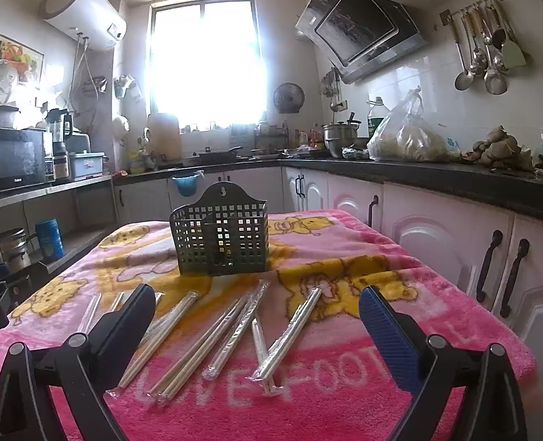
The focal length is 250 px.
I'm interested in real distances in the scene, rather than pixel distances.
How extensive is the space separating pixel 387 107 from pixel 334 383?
1.497 meters

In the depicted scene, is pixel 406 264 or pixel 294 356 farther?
pixel 406 264

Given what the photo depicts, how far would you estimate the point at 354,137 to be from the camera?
142.6 cm

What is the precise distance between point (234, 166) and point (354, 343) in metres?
1.597

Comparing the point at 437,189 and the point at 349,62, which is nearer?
the point at 437,189

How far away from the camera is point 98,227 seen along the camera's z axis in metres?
1.503

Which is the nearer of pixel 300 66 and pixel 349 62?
pixel 349 62

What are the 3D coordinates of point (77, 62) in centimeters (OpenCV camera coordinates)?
(-144.4, -120.6, 117.7)

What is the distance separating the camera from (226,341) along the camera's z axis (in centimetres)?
27.0

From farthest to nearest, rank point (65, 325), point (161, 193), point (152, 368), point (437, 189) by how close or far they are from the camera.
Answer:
point (161, 193) > point (437, 189) > point (65, 325) > point (152, 368)

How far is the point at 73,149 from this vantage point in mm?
1289

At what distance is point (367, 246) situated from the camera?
51.8 cm

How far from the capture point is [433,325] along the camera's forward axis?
0.248 meters

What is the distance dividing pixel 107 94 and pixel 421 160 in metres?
2.270

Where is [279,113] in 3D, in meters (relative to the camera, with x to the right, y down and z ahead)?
(0.081, -0.994, 2.201)

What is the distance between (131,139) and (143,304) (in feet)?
7.849

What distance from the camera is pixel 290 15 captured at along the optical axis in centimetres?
199.0

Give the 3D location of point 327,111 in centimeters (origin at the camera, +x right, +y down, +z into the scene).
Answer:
(52.4, -100.0, 213.3)

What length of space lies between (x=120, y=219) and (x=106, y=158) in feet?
1.633

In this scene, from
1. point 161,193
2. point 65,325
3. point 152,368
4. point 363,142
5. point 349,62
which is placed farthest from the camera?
point 161,193

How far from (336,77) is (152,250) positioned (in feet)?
6.389

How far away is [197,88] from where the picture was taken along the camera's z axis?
212.7cm

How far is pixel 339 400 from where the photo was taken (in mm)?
176
